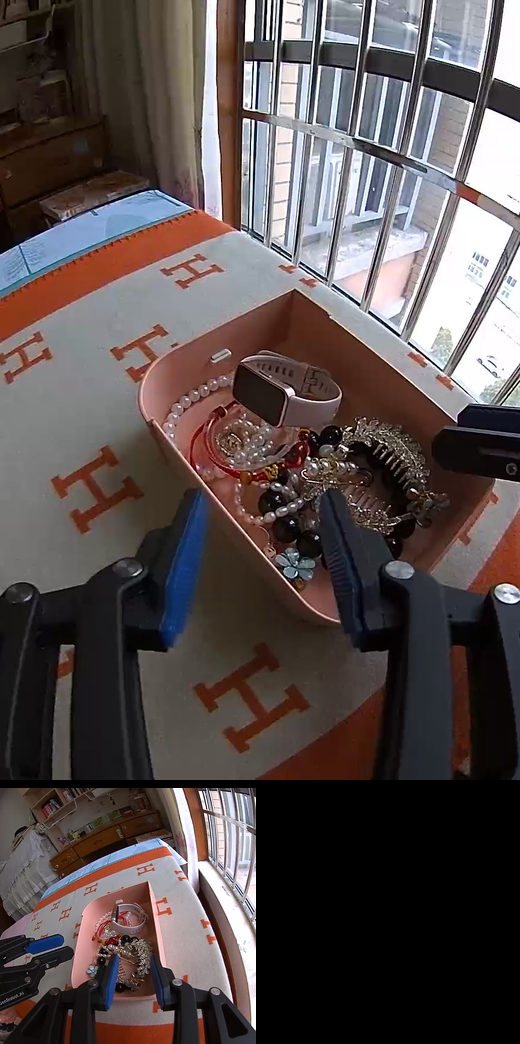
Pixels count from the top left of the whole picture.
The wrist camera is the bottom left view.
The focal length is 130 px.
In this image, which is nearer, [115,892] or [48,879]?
[115,892]

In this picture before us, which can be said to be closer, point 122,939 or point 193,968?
point 193,968

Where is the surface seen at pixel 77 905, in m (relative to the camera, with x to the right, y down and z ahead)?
(-0.147, -0.033, 0.362)

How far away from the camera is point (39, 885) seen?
127.3 centimetres

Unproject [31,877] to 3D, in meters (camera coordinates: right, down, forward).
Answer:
(-1.152, -0.468, 1.193)

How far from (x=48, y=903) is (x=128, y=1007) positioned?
52.4 centimetres

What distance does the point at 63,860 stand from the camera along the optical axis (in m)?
1.16

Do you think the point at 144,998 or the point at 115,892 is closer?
the point at 144,998

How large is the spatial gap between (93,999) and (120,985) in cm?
10.4

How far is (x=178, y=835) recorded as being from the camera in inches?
22.56

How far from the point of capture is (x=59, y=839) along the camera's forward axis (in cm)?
126.4

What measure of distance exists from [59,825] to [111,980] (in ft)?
6.42

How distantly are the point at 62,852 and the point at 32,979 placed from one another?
135.4 cm

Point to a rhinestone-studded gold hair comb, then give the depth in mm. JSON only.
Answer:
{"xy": [142, 949], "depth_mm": 168}

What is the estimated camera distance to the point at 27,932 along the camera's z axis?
0.45 meters

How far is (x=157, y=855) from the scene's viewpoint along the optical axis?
36.2 centimetres

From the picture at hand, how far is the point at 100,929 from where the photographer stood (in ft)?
0.78

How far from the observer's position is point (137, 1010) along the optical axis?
0.14 metres
